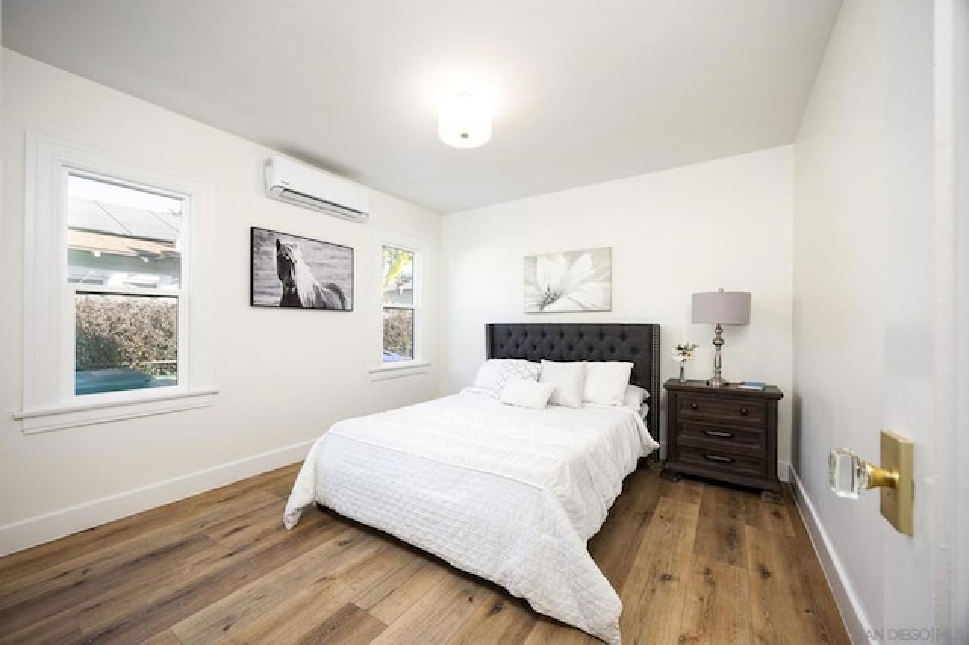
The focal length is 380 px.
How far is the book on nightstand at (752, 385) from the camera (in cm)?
279.4
